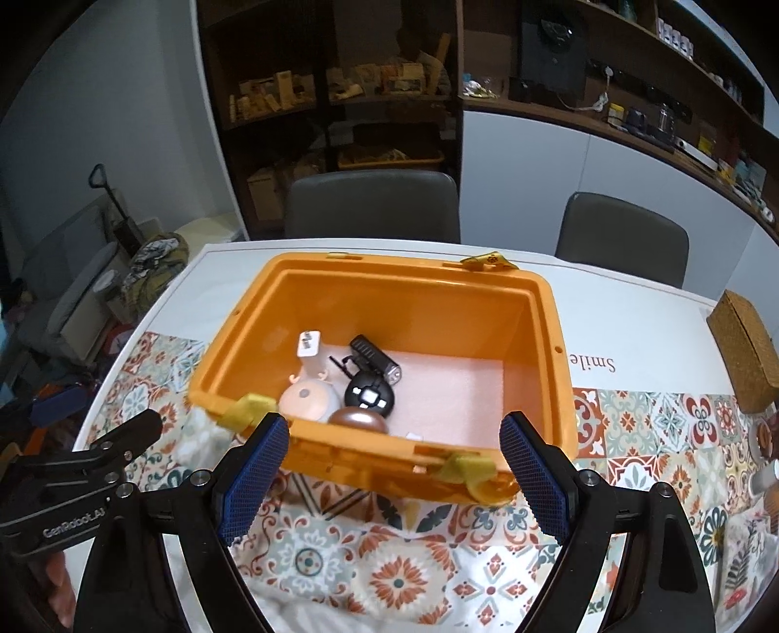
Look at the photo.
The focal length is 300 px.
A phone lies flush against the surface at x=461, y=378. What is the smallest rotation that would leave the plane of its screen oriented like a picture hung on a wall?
87 deg
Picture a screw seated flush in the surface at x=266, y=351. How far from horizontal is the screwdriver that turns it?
1 deg
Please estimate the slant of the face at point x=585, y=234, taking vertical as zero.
23 deg
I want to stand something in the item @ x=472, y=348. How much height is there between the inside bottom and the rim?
14.1 centimetres
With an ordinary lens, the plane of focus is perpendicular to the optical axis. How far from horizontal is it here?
44 deg
